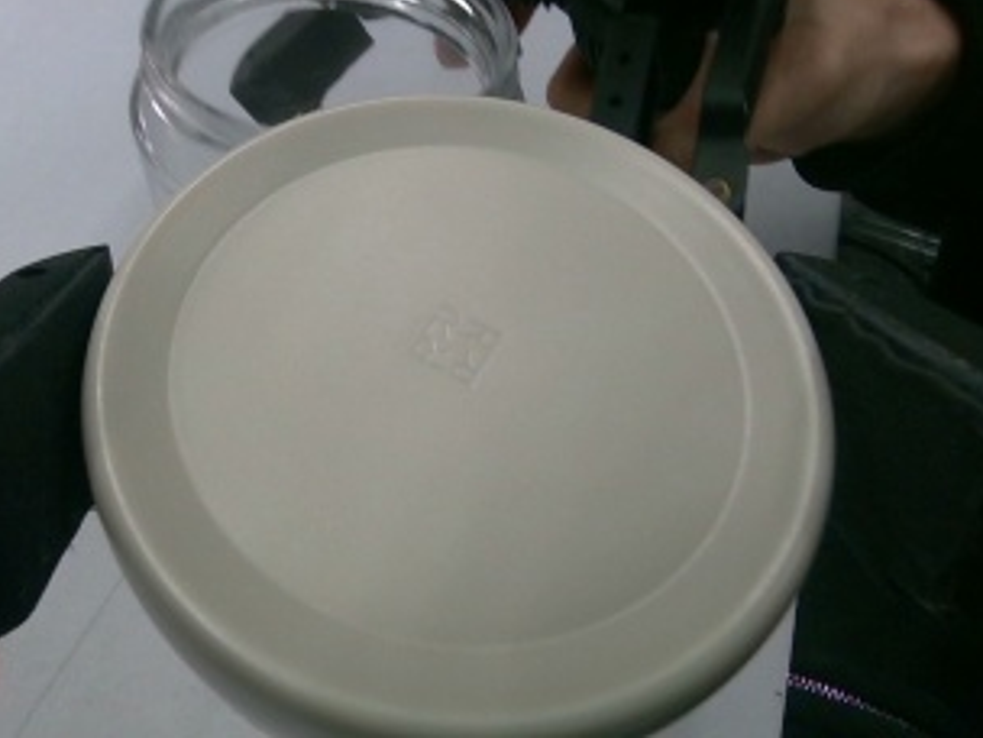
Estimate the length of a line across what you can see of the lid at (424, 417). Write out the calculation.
Real size ≈ 7.5 cm
Edges: (85, 417), (829, 417)
Size in pixels = 829 − 85 = 744 px
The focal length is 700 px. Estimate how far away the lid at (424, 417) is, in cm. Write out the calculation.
Distance = focal length × real size / size in pixels = 700 × 7.5 / 744 = 7.1 cm
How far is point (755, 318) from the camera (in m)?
0.077
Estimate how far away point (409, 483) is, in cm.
6.9
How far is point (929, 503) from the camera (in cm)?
6.8
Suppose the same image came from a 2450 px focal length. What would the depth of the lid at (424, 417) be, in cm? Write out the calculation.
Distance = focal length × real size / size in pixels = 2450 × 7.5 / 744 = 24.7 cm
